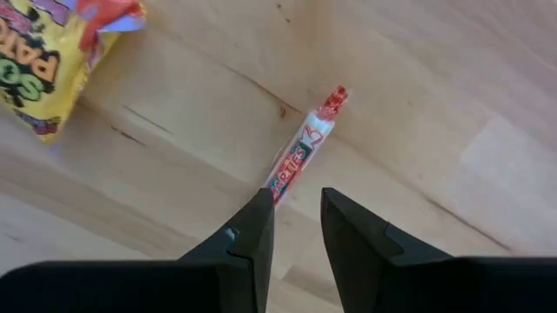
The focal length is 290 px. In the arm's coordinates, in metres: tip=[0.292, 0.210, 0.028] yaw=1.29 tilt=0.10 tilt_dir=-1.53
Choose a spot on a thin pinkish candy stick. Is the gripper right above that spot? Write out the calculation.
Thin pinkish candy stick: pixel (303, 149)
Spot straight below the gripper: (303, 172)
Gap right in the picture ≈ 0.000 m
Gap up in the picture ≈ 0.011 m
Picture right, in the arm's axes = (cos(yaw), sin(yaw)) = (cos(1.29), sin(1.29)) = (0.277, 0.961)
Picture up, in the arm's axes = (-sin(yaw), cos(yaw)) = (-0.961, 0.277)
Move = gap right · picture right + gap up · picture up = 0.000 · (0.277, 0.961) + 0.011 · (-0.961, 0.277) = (-0.011, 0.003) m
New position = tip + move = (0.292, 0.210) + (-0.011, 0.003) = (0.281, 0.213) m
Length of the move = √((-0.011)² + 0.003²) = 0.011 m
Lined up (within 0.02 m)? 0.011 < 0.02, so yes
